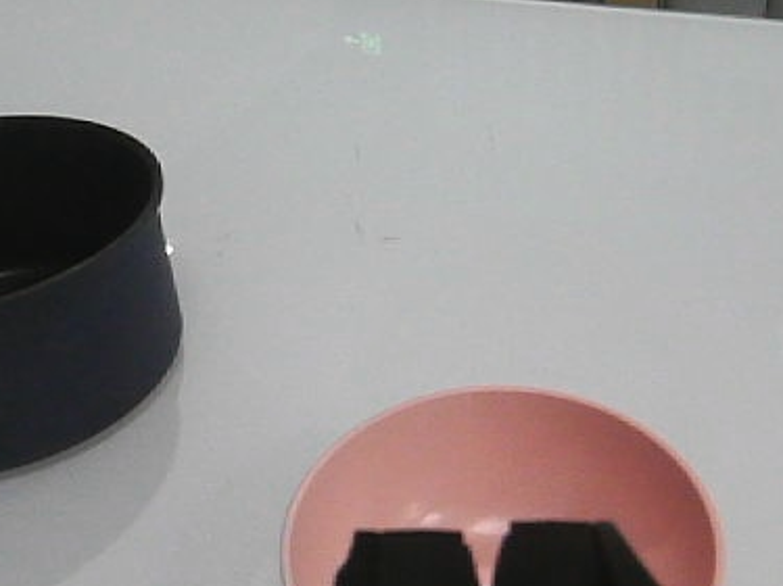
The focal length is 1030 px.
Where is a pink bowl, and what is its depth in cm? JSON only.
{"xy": [464, 459], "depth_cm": 37.2}
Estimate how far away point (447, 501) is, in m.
0.371
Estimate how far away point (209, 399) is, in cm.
45.2
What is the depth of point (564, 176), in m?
0.615
